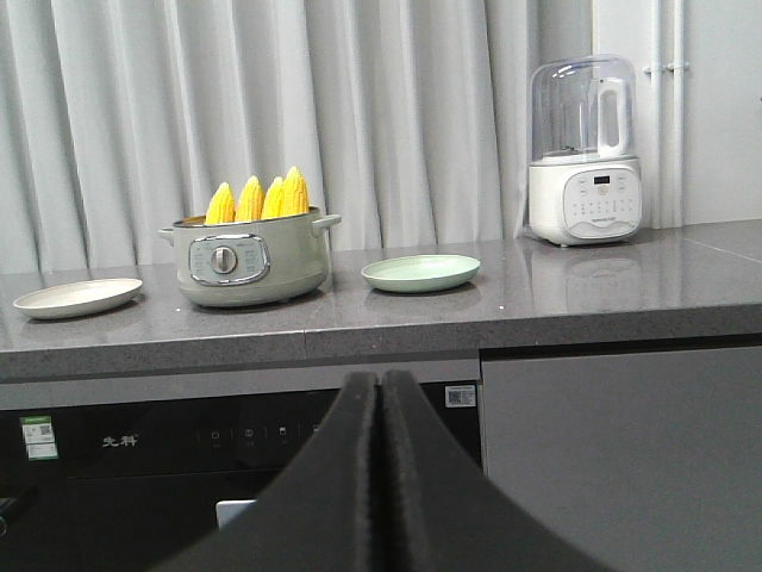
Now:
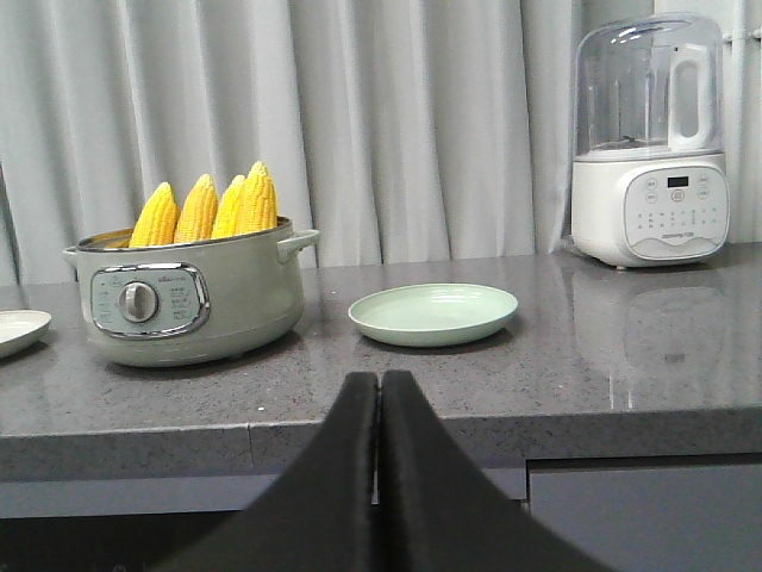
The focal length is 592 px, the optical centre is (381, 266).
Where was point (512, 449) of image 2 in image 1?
[469, 342]
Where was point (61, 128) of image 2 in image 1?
[125, 142]
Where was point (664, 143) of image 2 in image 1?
[595, 151]
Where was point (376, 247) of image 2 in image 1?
[378, 234]
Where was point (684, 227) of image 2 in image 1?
[607, 213]
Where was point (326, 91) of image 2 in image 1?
[337, 112]
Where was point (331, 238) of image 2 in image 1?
[342, 228]
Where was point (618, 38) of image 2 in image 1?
[558, 73]
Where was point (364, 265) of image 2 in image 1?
[368, 249]
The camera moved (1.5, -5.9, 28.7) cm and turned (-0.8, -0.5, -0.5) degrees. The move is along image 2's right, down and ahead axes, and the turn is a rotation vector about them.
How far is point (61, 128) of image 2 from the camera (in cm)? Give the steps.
Match in image 1: (125, 142)
Lens distortion: small
Without the rotation = (125, 142) rotated by (0.8, 0.5, 0.5) degrees = (131, 132)
Shift in x = 131 - 61 = 70 px
Pixels from centre = 131 - 381 = -250 px
Depth = (focal length * move right - pixels from centre * move ahead) / shift = (592 * 1.5 - (-250) * 28.7) / 70 = (888 - (-7175)) / 70 = 8063 / 70 = 115.2 cm
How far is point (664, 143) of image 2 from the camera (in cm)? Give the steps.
Match in image 1: (595, 151)
Lens distortion: small
Without the rotation = (595, 151) rotated by (0.8, 0.5, 0.5) degrees = (603, 144)
Shift in x = 603 - 664 = -61 px
Pixels from centre = 603 - 381 = 222 px
Depth = (focal length * move right - pixels from centre * move ahead) / shift = (592 * 1.5 - 222 * 28.7) / (-61) = (888 - 6371.4) / (-61) = -5483.4 / (-61) = 89.9 cm
